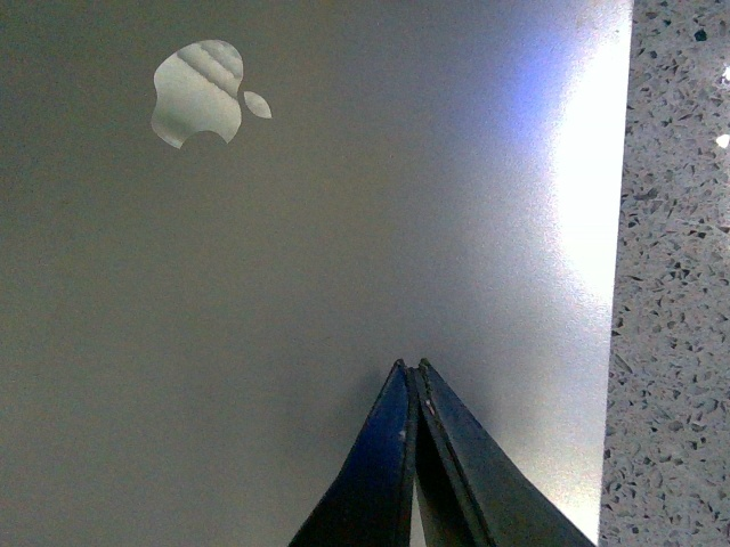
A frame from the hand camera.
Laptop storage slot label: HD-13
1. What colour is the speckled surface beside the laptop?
The speckled surface is grey.
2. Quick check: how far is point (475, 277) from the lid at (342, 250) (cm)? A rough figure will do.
approx. 3 cm
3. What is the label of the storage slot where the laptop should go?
The laptop should go in the slot labelled HD-13.
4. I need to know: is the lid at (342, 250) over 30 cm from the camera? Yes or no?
no
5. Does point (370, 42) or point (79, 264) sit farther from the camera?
point (79, 264)
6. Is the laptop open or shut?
Shut.
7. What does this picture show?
It shows a laptop with an apple-shaped logo resting on a speckled surface, with the tips of a gripper at the bottom edge.
